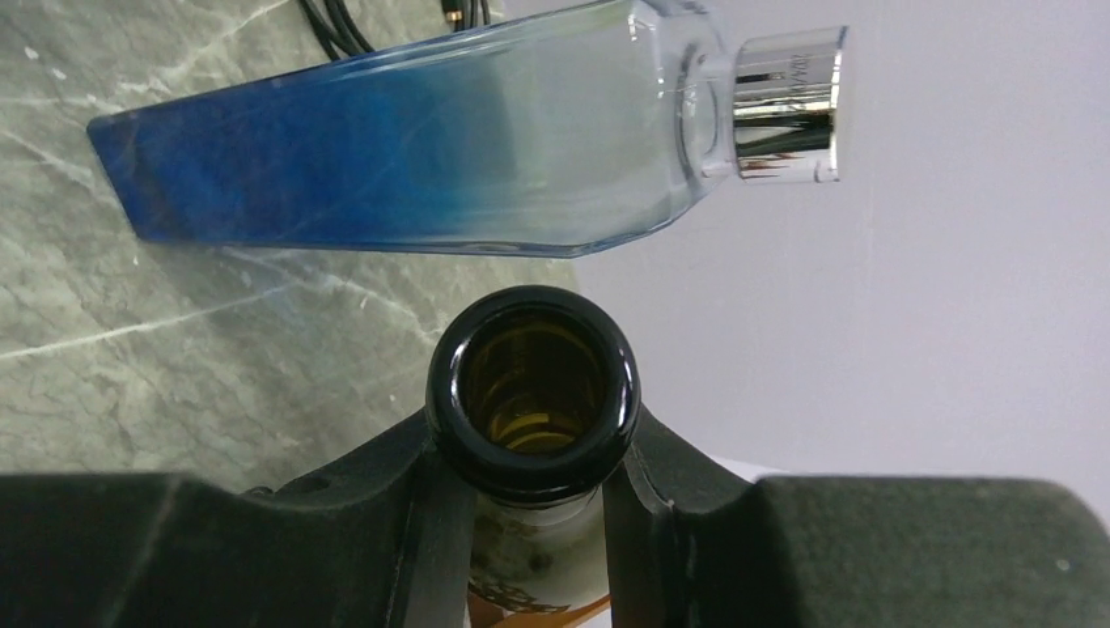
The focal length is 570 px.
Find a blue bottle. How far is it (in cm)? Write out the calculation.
Location: (529, 136)
Edges: (455, 34), (505, 254)
Size in the image = sqrt((505 - 455)**2 + (254 - 34)**2) = 226 px
Physical size ~ 5.8 cm
Depth = focal length * physical size / size in the image = 570 * 5.8 / 226 = 14.6 cm
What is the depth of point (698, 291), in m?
0.585
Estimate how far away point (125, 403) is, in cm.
27.8
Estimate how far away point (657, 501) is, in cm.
6.8
